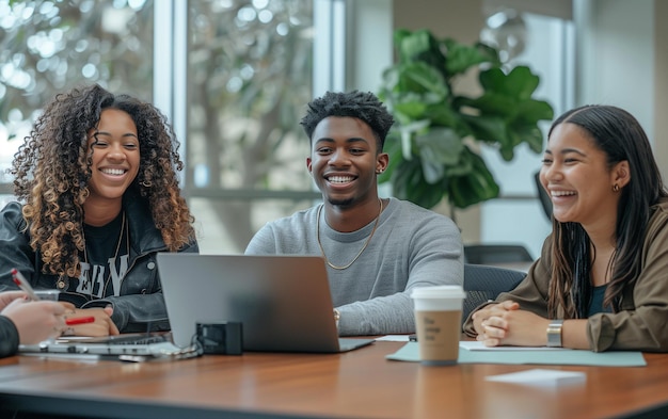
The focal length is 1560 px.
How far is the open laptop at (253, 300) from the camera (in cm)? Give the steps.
Endpoints: (172, 335), (373, 341)
True span ≈ 32.2 cm
Apparent span = √((373 − 172)² + (341 − 335)²) = 201 px
Depth = focal length × true span ÷ apparent span = 1560 × 32.2 ÷ 201 = 249.9 cm
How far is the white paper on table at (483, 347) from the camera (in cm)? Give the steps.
Endpoints: (465, 349), (571, 349)
True span ≈ 17.4 cm
Apparent span = 571 − 465 = 106 px
Depth = focal length × true span ÷ apparent span = 1560 × 17.4 ÷ 106 = 256.1 cm
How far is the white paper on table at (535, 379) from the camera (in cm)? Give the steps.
Endpoints: (489, 376), (581, 383)
True span ≈ 13.3 cm
Apparent span = √((581 − 489)² + (383 − 376)²) = 92 px
Depth = focal length × true span ÷ apparent span = 1560 × 13.3 ÷ 92 = 225.5 cm
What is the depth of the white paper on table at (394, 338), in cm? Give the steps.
Endpoints: (375, 338), (409, 338)
True span ≈ 5.9 cm
Apparent span = 409 − 375 = 34 px
Depth = focal length × true span ÷ apparent span = 1560 × 5.9 ÷ 34 = 270.7 cm
